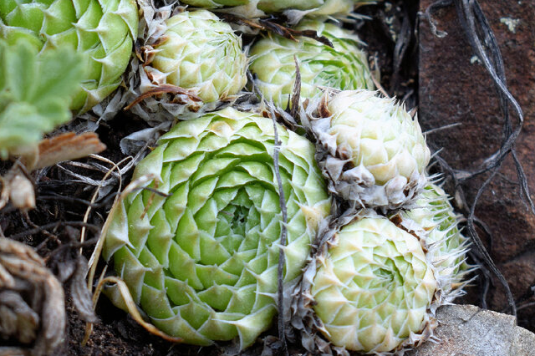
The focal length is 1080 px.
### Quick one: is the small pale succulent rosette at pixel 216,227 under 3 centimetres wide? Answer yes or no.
no

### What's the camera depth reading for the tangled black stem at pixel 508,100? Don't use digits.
twenty-three centimetres

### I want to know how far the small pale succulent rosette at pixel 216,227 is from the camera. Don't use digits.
twenty-one centimetres

